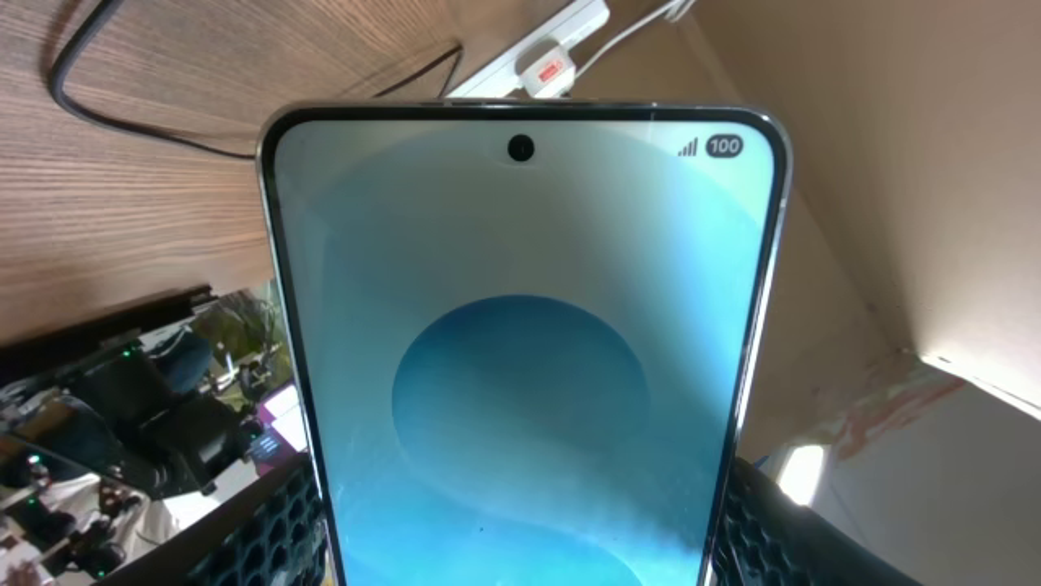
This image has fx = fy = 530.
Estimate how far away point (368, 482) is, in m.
0.085
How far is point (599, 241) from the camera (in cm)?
7.1
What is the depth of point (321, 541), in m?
0.090
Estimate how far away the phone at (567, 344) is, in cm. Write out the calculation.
Physical size ≈ 6.7 cm
Edges: (291, 344), (755, 344)
Size in pixels = 755 - 291 = 464 px
Distance from the camera = focal length · physical size / size in pixels = 530 · 6.7 / 464 = 7.7 cm
